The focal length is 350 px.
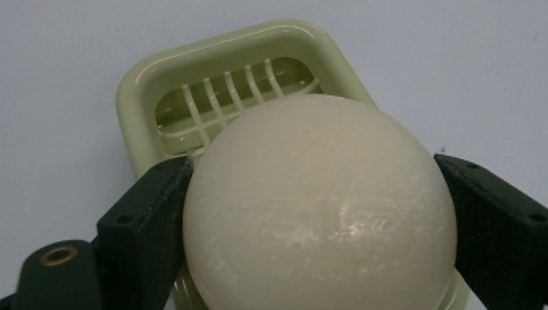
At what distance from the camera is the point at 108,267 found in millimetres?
66

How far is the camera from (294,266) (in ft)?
0.216

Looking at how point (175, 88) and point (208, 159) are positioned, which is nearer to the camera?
point (208, 159)

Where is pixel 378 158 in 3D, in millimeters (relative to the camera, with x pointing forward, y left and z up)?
(76, -23, -1)

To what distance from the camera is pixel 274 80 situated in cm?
14.4

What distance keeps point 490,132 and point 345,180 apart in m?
0.123

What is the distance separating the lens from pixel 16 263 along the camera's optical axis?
12.4cm

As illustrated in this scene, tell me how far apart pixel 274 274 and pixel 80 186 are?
0.345ft

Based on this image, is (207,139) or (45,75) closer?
(207,139)

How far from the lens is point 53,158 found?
141 millimetres

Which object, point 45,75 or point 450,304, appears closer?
point 450,304

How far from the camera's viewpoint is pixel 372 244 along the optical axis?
6.7 centimetres

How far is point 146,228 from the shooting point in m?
0.067

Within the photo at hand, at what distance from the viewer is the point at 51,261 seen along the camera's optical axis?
2.45 inches

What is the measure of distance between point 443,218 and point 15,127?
16.5 centimetres

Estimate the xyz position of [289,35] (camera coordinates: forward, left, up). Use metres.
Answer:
(0.137, -0.006, 0.047)

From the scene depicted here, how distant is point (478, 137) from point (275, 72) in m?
0.099

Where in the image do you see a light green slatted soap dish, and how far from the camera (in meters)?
(218, 70), 0.136 meters

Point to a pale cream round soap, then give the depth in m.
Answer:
(321, 221), 0.068 m
